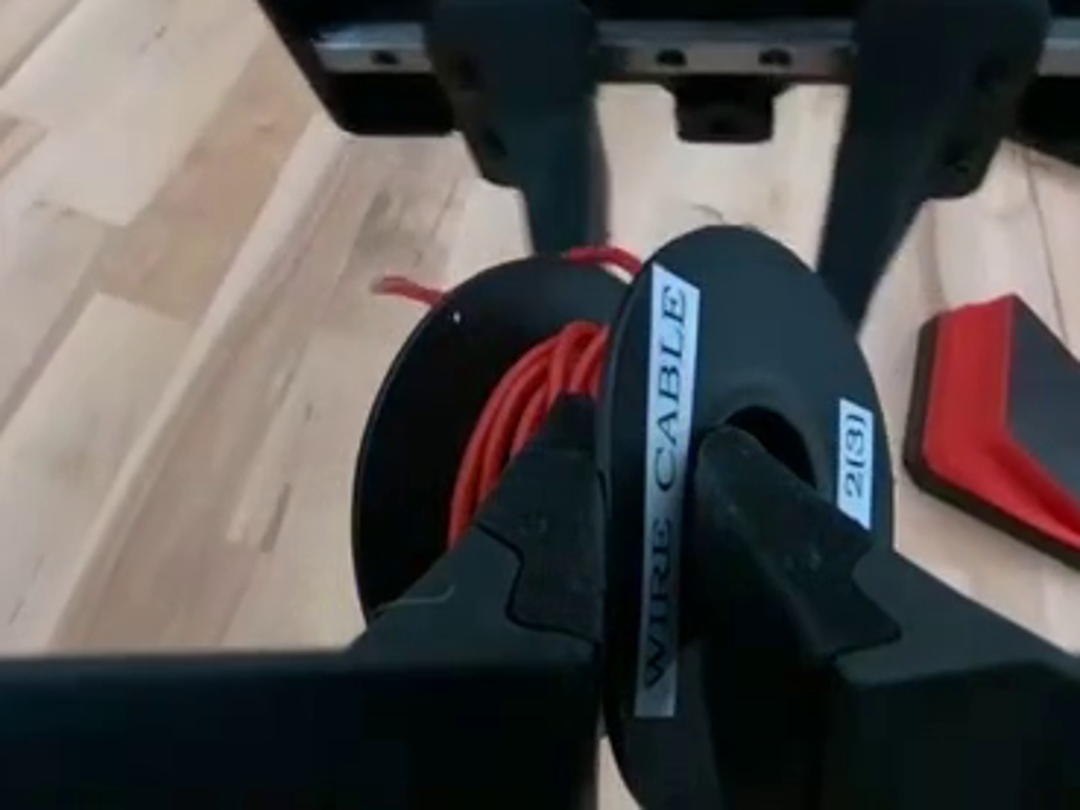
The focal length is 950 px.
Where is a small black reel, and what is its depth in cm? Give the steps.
Location: (510, 308)
Endpoints: (352, 546), (561, 257)
Apparent span = sqrt((561 - 352)**2 + (546 - 257)**2) = 357 px
Physical span ~ 5.2 cm
Depth = focal length * physical span / apparent span = 950 * 5.2 / 357 = 13.8 cm
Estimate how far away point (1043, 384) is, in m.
0.46
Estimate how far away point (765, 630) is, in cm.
6.8
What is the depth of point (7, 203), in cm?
39.7
